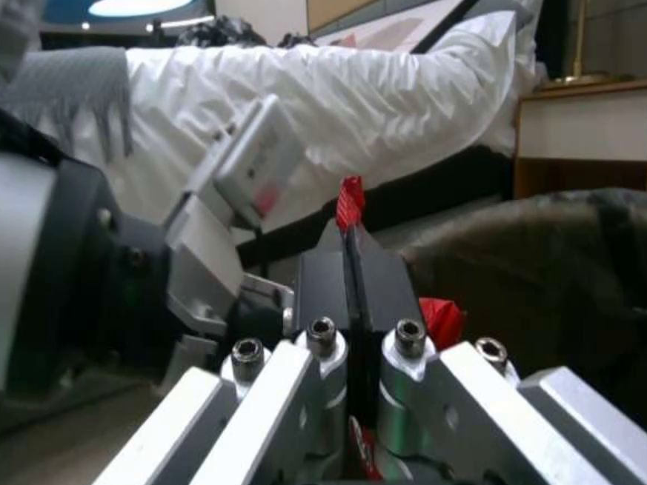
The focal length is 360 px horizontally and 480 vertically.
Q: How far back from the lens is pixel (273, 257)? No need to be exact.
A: Approx. 33 inches.
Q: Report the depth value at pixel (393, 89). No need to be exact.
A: Approx. 35 inches.
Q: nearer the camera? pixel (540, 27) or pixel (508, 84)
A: Pixel (508, 84).
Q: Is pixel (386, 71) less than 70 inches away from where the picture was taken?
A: Yes.
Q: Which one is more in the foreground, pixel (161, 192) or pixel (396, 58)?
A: Pixel (161, 192).
